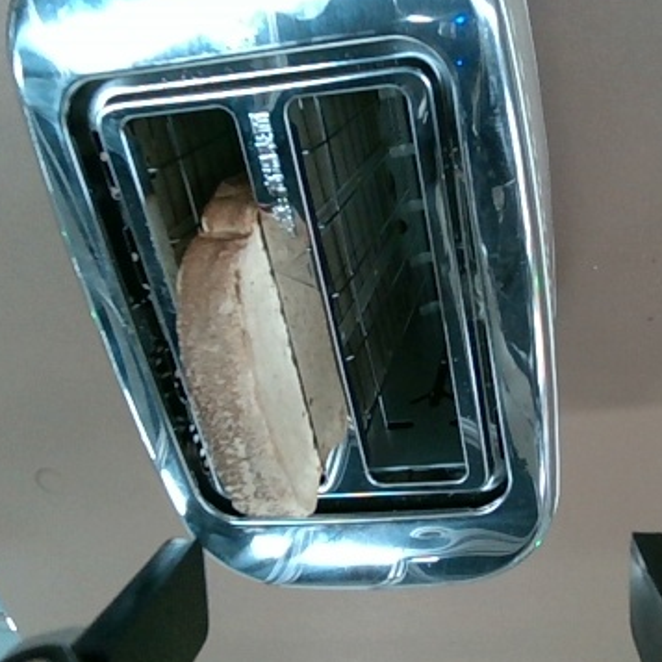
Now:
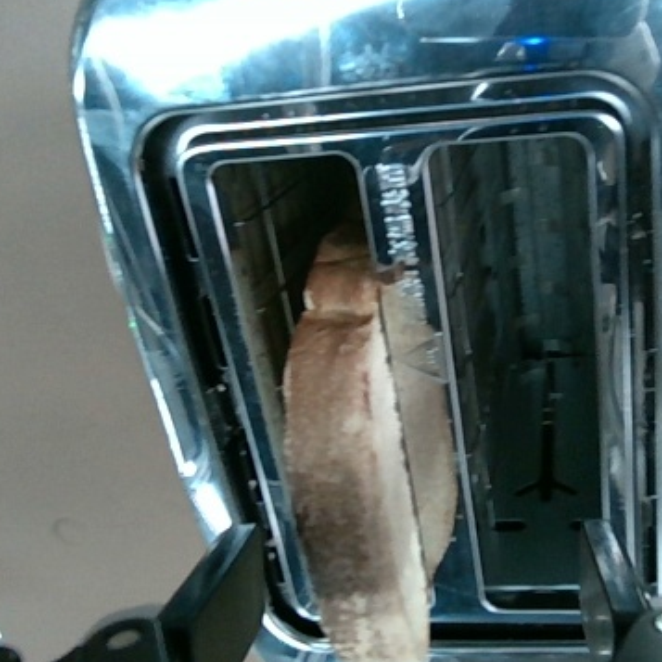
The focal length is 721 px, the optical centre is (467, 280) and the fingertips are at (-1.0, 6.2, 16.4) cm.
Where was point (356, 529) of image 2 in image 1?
[233, 387]
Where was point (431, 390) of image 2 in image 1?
[312, 300]
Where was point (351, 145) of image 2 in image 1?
[228, 100]
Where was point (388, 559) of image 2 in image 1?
[260, 412]
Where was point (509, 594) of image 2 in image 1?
[391, 473]
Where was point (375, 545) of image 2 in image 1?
[247, 400]
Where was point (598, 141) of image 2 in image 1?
[413, 91]
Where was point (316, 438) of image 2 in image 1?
[199, 319]
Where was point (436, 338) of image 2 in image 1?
[307, 253]
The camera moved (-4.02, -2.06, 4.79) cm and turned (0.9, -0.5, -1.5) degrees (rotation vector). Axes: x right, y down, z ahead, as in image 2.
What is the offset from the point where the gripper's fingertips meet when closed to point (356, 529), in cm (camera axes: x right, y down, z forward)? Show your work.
Match in image 1: (233, 387)
Lens distortion: small
Without the rotation = (233, 387) rotated by (-0.9, 0.5, 1.5) degrees = (237, 392)
Disparity in y = 392 - 529 = -137 px
Pixels from centre = 392 - 280 = 112 px
Depth = (focal length · move down - pixels from centre · move ahead) / disparity = (721 · (-2.06) - 112 · 4.79) / (-137) = (-1485.26 - 536.48) / (-137) = -2021.74 / (-137) = 14.8 cm
Right of the camera = (x - centre x) · depth / focal length = (356 - 467) · 14.8 / 721 = -2.3 cm
Down from the camera = (y - centre y) · depth / focal length = (529 - 280) · 14.8 / 721 = 5.1 cm
Offset = (right, down, depth) - fingertips = (-2.3, 5.1, 14.8) - (-1.0, 6.2, 16.4) = (-1.3, -1.1, -1.6) cm
Between the fingers? maybe
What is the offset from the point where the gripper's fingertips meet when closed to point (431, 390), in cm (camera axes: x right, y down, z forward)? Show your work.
Match in image 1: (312, 300)
Lens distortion: small
Without the rotation = (312, 300) rotated by (-0.9, 0.5, 1.5) degrees = (318, 307)
Disparity in x = 318 - 431 = -113 px
Pixels from centre = 318 - 467 = -149 px
Depth = (focal length · move right - pixels from centre · move ahead) / disparity = (721 · (-4.02) - (-149) · 4.79) / (-113) = (-2898.42 - (-713.71)) / (-113) = -2184.71 / (-113) = 19.3 cm
Right of the camera = (x - centre x) · depth / focal length = (431 - 467) · 19.3 / 721 = -1.0 cm
Down from the camera = (y - centre y) · depth / focal length = (390 - 280) · 19.3 / 721 = 2.9 cm
Offset = (right, down, depth) - fingertips = (-1.0, 2.9, 19.3) - (-1.0, 6.2, 16.4) = (0.0, -3.3, 2.9) cm
Between the fingers? no
